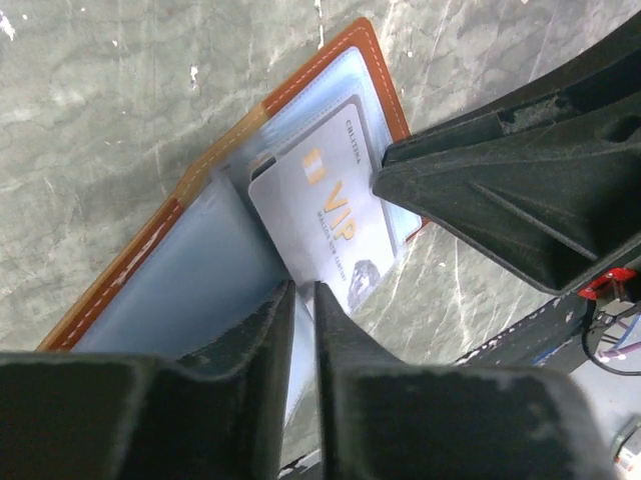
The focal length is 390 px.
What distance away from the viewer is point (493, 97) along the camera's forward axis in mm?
201

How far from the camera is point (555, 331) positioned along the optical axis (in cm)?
35.3

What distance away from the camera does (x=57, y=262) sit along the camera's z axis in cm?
12.4

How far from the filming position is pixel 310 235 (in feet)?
0.487

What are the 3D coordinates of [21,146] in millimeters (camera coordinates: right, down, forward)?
(-83, -27, 109)

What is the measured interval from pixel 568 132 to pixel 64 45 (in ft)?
0.470

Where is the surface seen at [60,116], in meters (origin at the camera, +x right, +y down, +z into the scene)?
(-0.074, -0.036, 0.111)

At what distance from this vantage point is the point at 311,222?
0.482ft

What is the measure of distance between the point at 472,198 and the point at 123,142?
0.393 feet

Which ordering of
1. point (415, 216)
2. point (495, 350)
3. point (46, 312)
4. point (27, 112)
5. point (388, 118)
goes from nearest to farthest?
1. point (27, 112)
2. point (46, 312)
3. point (388, 118)
4. point (415, 216)
5. point (495, 350)

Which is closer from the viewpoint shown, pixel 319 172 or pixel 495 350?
pixel 319 172

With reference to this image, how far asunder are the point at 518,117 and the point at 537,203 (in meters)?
0.031

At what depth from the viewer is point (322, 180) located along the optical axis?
14.5 centimetres

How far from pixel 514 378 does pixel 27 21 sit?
133 millimetres

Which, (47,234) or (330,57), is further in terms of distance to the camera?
(330,57)

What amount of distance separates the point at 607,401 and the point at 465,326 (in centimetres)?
46.2

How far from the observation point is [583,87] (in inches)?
4.82

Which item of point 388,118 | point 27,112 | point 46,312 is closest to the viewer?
point 27,112

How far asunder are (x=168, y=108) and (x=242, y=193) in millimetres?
36

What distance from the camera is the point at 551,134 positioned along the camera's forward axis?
0.379ft

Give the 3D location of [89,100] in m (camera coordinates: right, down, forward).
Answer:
(-0.067, -0.041, 0.113)

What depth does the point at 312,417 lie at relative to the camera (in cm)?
22.0

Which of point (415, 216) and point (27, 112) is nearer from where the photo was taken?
point (27, 112)
